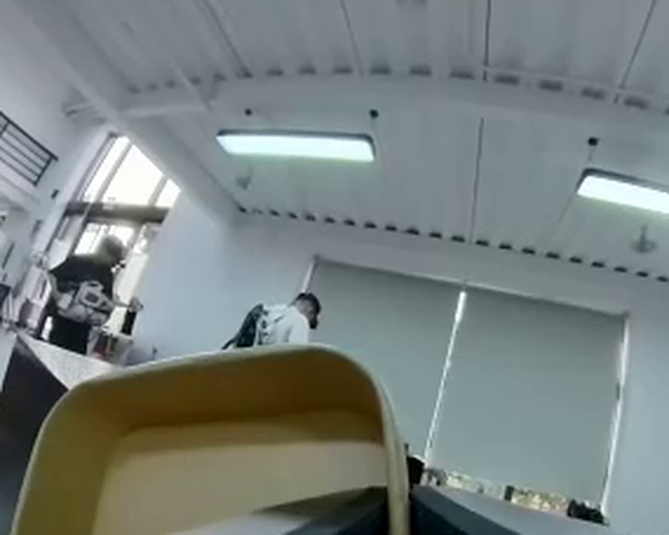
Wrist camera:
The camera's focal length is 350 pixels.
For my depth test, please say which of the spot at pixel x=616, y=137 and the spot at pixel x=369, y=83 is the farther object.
Of the pair the spot at pixel x=616, y=137 and the spot at pixel x=369, y=83, the one farther out is the spot at pixel x=369, y=83.
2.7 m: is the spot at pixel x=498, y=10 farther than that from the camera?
No.
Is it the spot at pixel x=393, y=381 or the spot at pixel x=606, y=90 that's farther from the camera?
Looking at the spot at pixel x=393, y=381 and the spot at pixel x=606, y=90, the one further back is the spot at pixel x=393, y=381.
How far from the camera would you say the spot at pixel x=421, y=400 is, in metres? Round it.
The camera is separated from the spot at pixel x=421, y=400 by 3.3 m.
